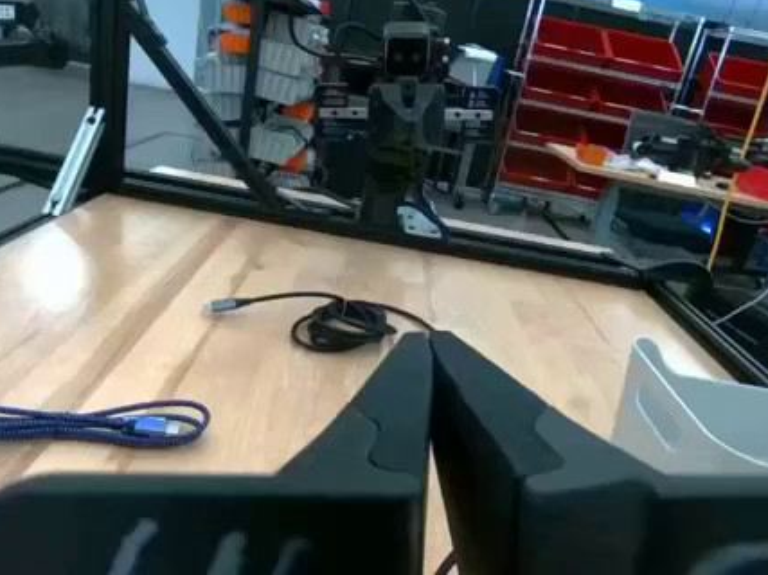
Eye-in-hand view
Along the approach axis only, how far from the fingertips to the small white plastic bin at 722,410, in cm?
around 24.9 cm
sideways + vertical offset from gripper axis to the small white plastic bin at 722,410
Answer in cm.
right 24.2 cm, down 19.3 cm
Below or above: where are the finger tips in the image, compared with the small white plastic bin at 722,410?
above
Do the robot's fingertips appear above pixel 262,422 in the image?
yes
